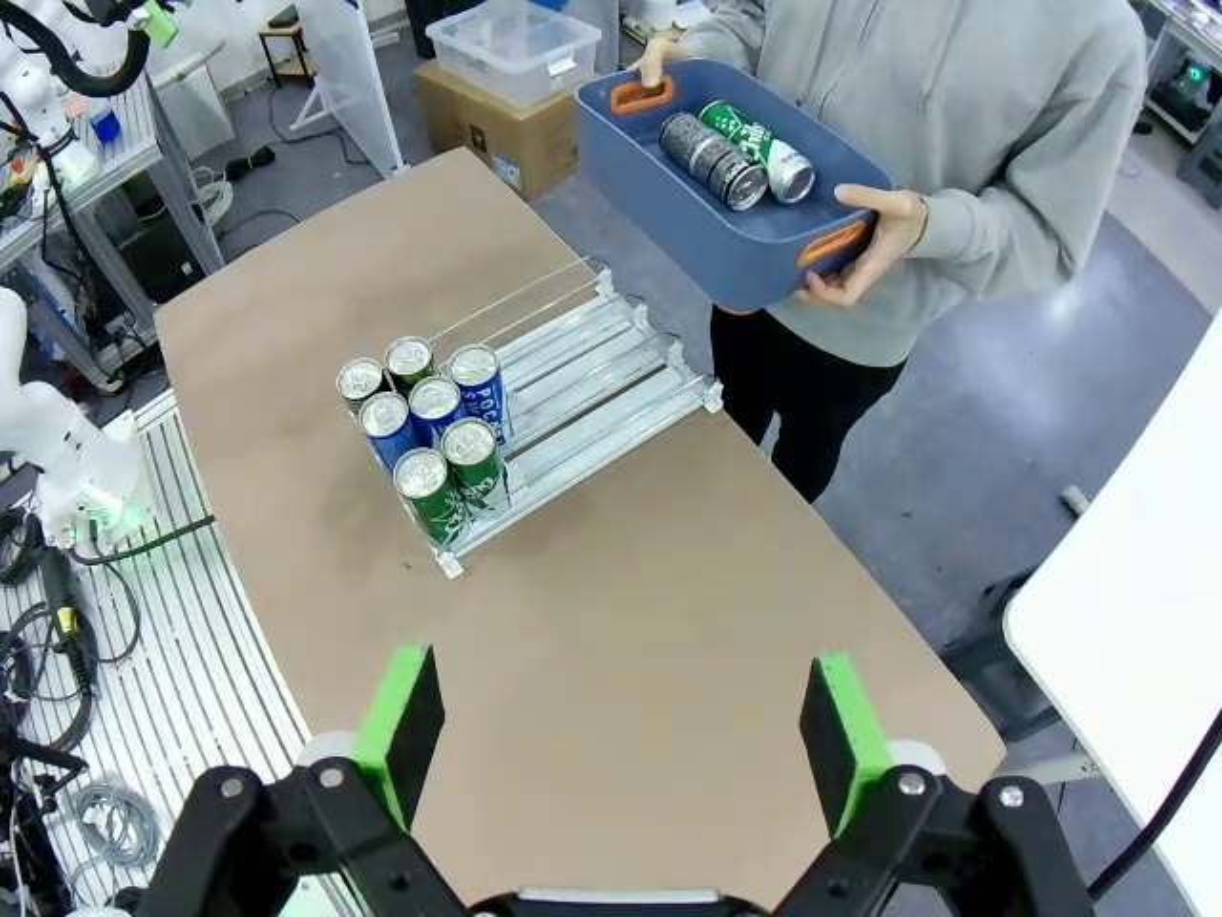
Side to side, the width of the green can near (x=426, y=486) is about 2 in.
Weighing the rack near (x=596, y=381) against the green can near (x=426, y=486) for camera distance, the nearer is the green can.
